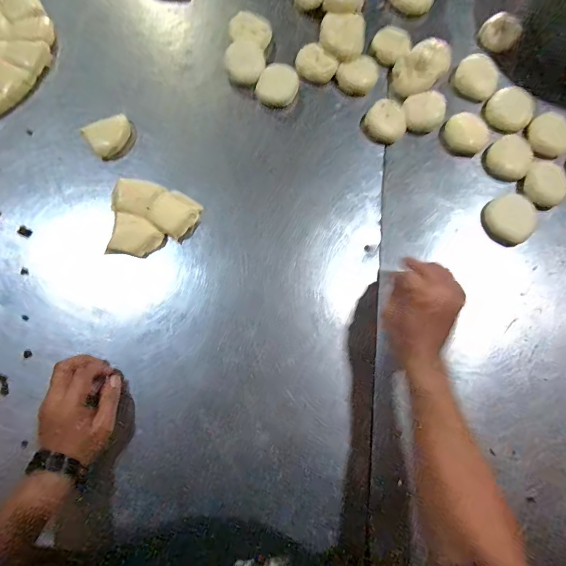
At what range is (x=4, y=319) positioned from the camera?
1.571 feet

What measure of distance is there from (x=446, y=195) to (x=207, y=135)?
36.2cm

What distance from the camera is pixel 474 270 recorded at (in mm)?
507

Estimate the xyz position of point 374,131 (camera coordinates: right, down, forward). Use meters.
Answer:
(0.136, -0.224, 0.544)

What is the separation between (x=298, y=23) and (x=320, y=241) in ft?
1.210

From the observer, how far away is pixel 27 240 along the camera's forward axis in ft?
1.664

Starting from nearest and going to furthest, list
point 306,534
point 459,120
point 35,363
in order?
point 306,534
point 35,363
point 459,120

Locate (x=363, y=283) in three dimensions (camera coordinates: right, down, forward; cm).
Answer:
(10.9, 0.2, 49.1)

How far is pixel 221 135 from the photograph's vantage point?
1.785 ft

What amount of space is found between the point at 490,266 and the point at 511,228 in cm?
6.1

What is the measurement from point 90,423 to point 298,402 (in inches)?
9.77

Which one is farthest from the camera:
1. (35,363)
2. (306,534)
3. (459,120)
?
(459,120)

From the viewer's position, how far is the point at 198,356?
19.07 inches

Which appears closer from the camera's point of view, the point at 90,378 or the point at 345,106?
the point at 90,378

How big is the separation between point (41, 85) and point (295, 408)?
0.608 metres

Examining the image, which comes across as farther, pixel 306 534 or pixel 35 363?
pixel 35 363

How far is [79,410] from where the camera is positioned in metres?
0.430

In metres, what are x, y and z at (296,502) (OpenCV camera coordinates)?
(0.017, 0.262, 0.430)

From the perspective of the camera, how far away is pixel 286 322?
49.0cm

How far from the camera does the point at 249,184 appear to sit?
528 mm

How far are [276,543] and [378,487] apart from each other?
0.440 ft

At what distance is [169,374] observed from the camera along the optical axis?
475 millimetres
